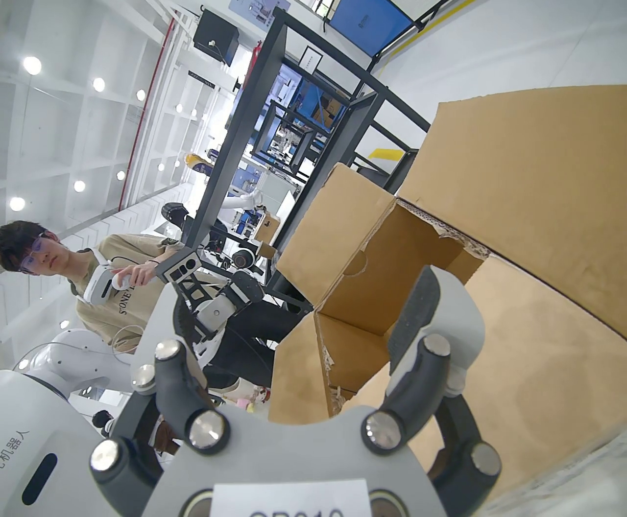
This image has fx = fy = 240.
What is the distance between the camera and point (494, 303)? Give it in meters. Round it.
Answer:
0.16 metres
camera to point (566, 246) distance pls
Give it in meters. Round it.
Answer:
0.13 metres
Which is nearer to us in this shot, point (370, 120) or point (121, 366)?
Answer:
Point (121, 366)
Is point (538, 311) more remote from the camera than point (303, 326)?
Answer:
No
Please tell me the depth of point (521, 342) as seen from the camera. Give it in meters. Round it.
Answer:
0.14 metres
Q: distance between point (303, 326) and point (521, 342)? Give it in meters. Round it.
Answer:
0.32 metres
